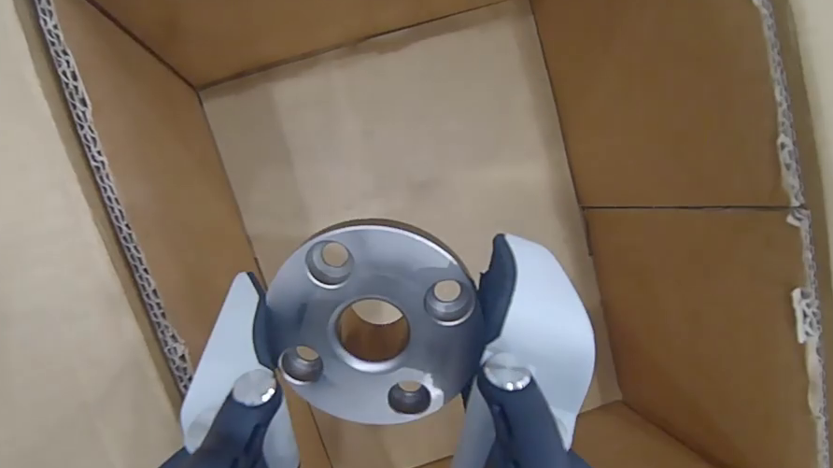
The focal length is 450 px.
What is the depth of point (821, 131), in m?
0.14
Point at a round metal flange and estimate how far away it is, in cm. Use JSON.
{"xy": [348, 264], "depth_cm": 10.9}
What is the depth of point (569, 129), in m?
0.28
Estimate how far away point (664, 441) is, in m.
0.27
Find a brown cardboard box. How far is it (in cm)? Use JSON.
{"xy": [722, 32], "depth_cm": 15.8}
